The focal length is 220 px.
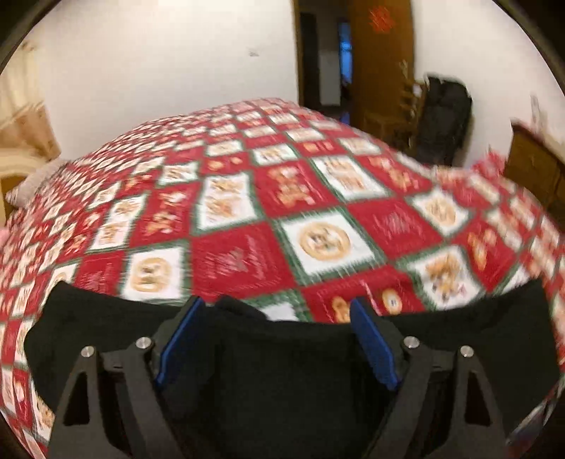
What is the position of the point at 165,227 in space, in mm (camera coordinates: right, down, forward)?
(-150, -17, 265)

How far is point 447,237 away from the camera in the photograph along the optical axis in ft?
0.685

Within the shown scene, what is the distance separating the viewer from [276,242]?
229 mm

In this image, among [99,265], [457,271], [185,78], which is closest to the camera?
[457,271]

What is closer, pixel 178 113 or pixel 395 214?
pixel 395 214

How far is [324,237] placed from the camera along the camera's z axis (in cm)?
22.8

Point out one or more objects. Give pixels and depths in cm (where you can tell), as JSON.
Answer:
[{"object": "white wall", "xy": [158, 71]}, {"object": "brown wooden doorway", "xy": [381, 63]}, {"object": "black fabric pants", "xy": [283, 370], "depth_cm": 12.8}]

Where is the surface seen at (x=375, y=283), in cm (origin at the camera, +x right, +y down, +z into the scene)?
(8.8, 3.8, 17.6)

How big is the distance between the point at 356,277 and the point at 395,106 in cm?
218.1

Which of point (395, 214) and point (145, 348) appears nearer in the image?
point (145, 348)

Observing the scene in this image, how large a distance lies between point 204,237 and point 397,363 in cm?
23.1

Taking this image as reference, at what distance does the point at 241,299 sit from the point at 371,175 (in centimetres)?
28.4

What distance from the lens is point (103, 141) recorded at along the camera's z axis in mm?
1455

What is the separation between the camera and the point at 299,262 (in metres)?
0.206

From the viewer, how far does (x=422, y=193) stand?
27.7 cm

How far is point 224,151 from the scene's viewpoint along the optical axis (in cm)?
43.6

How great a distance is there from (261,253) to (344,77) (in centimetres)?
446.2

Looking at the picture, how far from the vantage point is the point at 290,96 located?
6.251 ft
